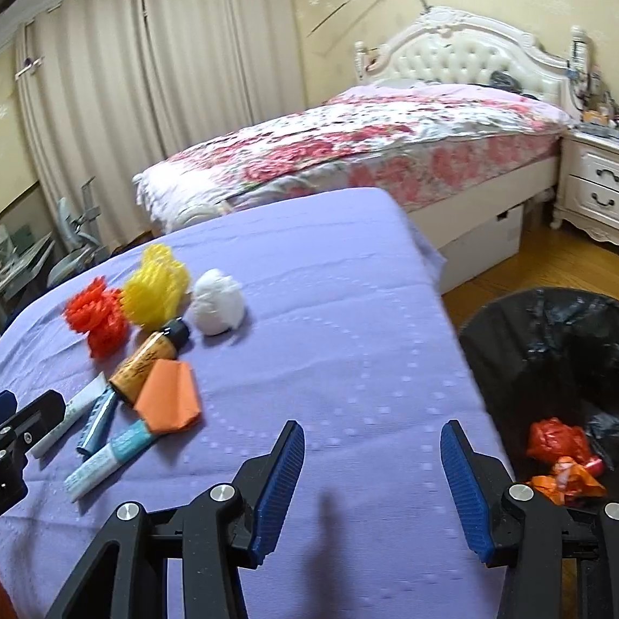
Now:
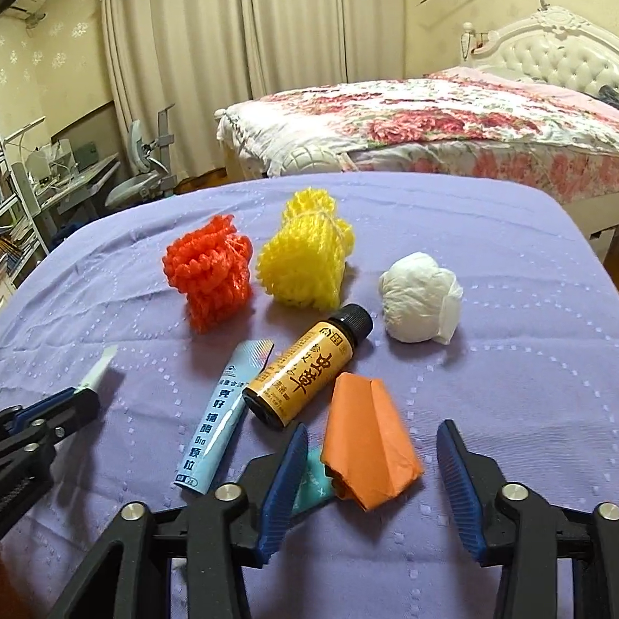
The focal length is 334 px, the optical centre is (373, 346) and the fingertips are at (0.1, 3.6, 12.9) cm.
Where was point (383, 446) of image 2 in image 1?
[178, 401]
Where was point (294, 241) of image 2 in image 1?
[135, 284]
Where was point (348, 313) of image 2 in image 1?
[172, 324]
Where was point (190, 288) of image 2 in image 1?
[85, 332]
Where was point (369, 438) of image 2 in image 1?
[165, 394]
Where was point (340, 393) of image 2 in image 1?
[154, 371]
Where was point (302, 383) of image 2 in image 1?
[139, 372]
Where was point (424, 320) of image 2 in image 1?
[214, 315]
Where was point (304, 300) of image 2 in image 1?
[153, 323]
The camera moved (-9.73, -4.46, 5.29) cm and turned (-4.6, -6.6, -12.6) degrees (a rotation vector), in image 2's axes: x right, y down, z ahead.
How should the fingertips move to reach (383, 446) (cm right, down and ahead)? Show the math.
Same point in image 1: (178, 401)
Lens distortion: too large to triangulate
Estimated depth ≈ 12.0 cm
Right of the camera = (x − centre x) × depth ÷ focal length = (383 − 373) × 12.0 ÷ 334 = 0.4 cm
Down from the camera = (y − centre y) × depth ÷ focal length = (446 − 346) × 12.0 ÷ 334 = 3.6 cm
From the fingertips = (right, down, depth) − fingertips = (0.4, 3.6, 12.0) − (0.1, 3.6, 12.9) = (0.3, 0.0, -0.9) cm
Between the fingers? yes
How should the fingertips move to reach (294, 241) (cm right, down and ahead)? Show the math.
Same point in image 1: (135, 284)
Lens distortion: too large to triangulate
Estimated depth ≈ 16.0 cm
Right of the camera ≈ -4.0 cm
Down from the camera ≈ -5.3 cm
From the fingertips = (right, down, depth) − fingertips = (-4.0, -5.3, 16.0) − (0.1, 3.6, 12.9) = (-4.1, -8.9, 3.1) cm
Between the fingers? no
